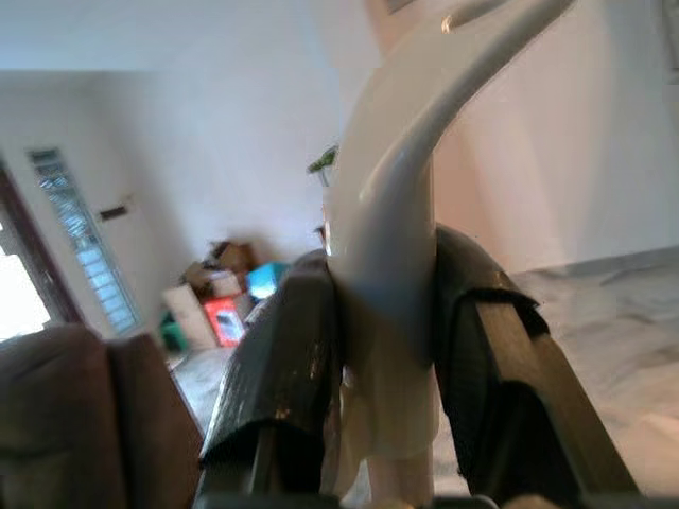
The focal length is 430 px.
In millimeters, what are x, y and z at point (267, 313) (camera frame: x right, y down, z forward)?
(-12, 11, 74)

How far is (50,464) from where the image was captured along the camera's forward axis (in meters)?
0.77

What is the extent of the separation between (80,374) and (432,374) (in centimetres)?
86.0

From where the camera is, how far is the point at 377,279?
75 millimetres

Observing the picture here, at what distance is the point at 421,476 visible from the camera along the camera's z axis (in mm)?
104

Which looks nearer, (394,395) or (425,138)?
(425,138)

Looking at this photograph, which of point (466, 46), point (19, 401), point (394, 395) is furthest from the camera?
point (19, 401)

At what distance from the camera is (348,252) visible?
7.6 centimetres

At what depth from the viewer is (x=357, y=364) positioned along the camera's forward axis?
84 mm

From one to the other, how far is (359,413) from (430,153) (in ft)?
0.19

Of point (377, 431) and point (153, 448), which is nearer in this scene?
point (377, 431)

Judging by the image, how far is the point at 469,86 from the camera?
62 millimetres

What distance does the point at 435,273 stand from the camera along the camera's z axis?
8.0 centimetres

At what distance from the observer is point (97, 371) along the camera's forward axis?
78.6 cm

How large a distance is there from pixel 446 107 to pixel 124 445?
0.97 metres

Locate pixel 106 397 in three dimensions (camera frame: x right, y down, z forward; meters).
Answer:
(-0.437, 0.277, 0.795)

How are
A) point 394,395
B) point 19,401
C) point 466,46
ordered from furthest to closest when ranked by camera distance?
point 19,401 → point 394,395 → point 466,46

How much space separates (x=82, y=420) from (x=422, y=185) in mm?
920

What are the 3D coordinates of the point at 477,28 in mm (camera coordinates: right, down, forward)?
(21, -33, 64)

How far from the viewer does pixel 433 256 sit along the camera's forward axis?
0.251 feet

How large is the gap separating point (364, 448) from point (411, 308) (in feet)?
0.13
